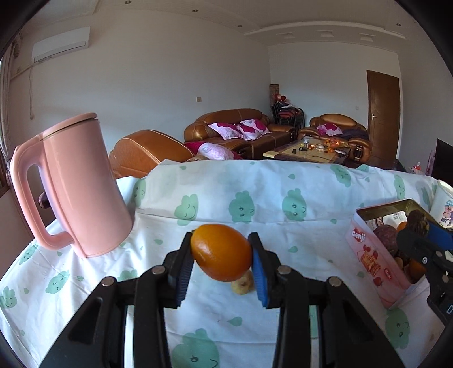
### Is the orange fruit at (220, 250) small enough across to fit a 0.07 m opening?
yep

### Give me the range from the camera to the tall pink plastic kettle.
~0.213 m

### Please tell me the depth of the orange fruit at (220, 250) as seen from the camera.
~0.092 m

